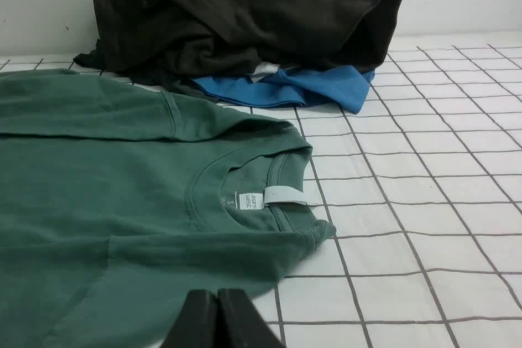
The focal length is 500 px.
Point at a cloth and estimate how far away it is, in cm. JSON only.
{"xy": [304, 88], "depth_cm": 54.5}
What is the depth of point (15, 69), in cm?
69.7
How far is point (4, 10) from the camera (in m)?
0.704
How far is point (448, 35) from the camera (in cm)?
71.1
